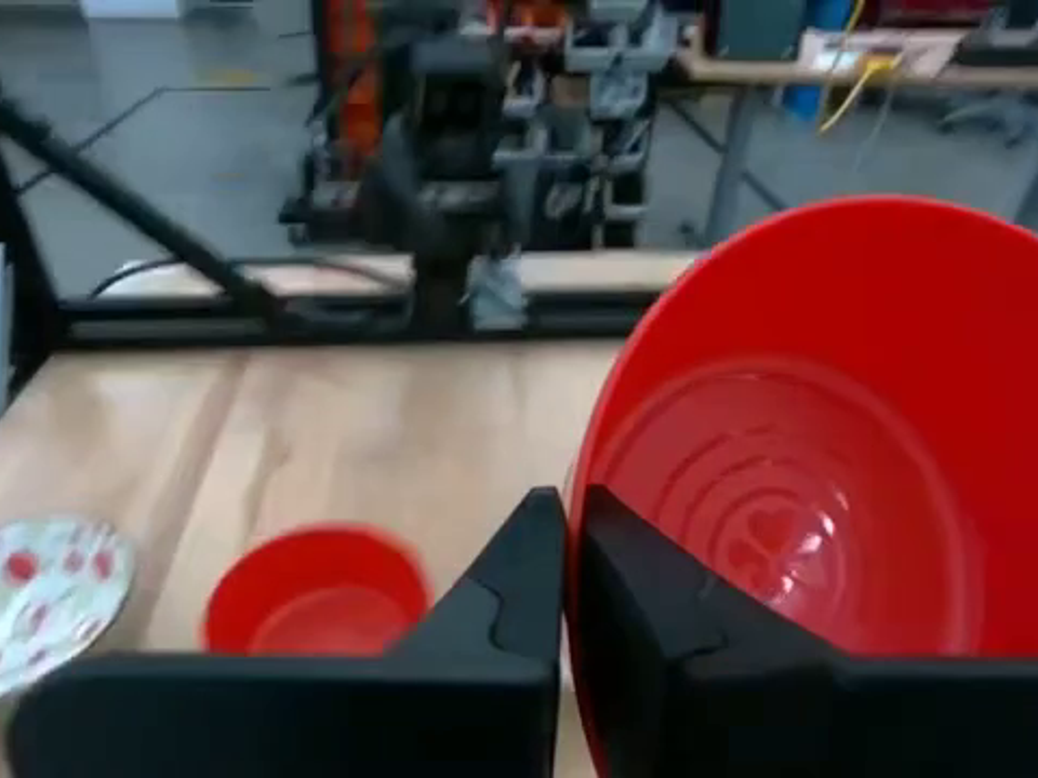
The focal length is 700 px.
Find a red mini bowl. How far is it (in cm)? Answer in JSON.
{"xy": [321, 595], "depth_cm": 42.2}
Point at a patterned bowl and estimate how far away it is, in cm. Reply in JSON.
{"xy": [14, 604], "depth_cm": 40.1}
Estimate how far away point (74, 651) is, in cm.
38.5
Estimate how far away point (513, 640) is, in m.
0.06
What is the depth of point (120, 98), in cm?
345.1
